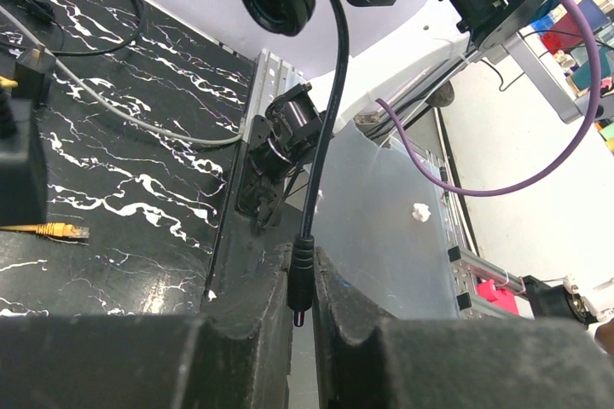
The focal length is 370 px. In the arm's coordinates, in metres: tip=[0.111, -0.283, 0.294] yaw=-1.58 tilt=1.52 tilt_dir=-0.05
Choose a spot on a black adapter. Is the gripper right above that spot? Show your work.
Black adapter: at (34, 63)
Spot straight below the gripper: (113, 372)
Offset right in the picture ≈ -0.166 m
Offset up in the picture ≈ 0.261 m
Picture right, in the arm's axes = (cos(yaw), sin(yaw)) = (cos(-1.58), sin(-1.58)) = (-0.009, -1.000)
Picture up, in the arm's axes = (-sin(yaw), cos(yaw)) = (1.000, -0.009)
Move = offset right × picture right + offset up × picture up = -0.166 × (-0.009, -1.000) + 0.261 × (1.000, -0.009) = (0.262, 0.164) m
Goal = tip + move = (0.111, -0.283) + (0.262, 0.164) = (0.373, -0.119) m
Length of the move = √(0.262² + 0.164²) = 0.309 m
Lined up (within 0.02 m)? 0.309 ≥ 0.02, so no
